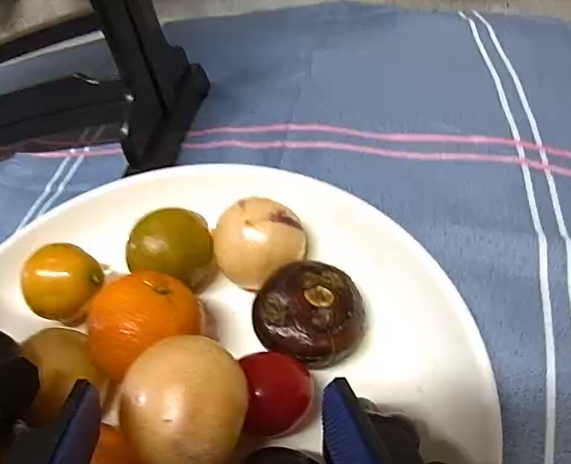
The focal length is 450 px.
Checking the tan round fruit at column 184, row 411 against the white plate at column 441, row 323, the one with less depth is the tan round fruit.
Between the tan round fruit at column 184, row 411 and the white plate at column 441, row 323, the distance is 90 millimetres.
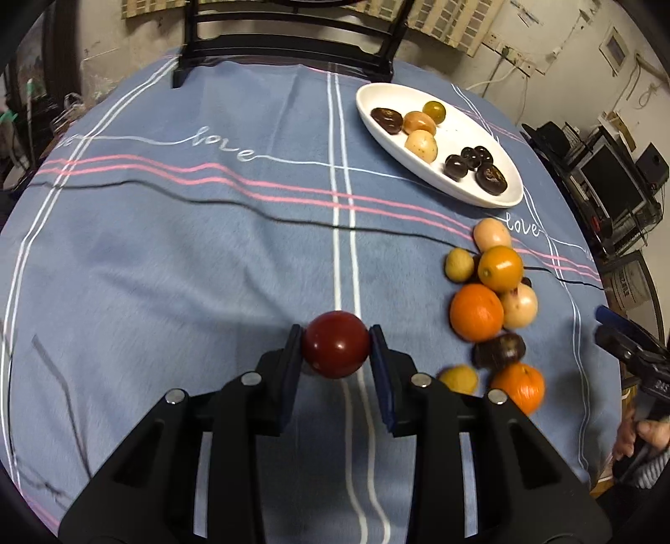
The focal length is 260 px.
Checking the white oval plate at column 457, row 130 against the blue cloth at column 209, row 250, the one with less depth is the blue cloth.
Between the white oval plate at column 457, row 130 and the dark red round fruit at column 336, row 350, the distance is 412 millimetres.
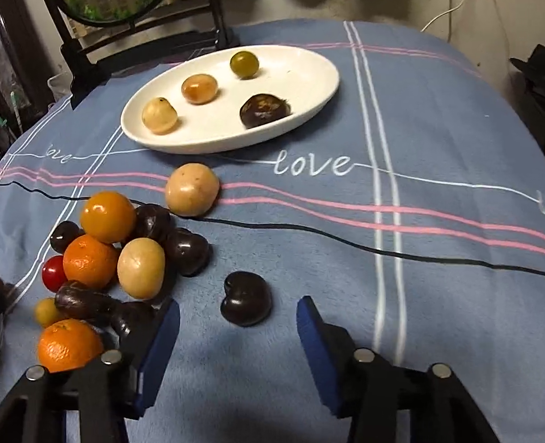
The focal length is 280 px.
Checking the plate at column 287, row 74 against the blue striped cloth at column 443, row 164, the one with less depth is the blue striped cloth.
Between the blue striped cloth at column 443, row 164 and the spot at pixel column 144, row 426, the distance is 286 millimetres.
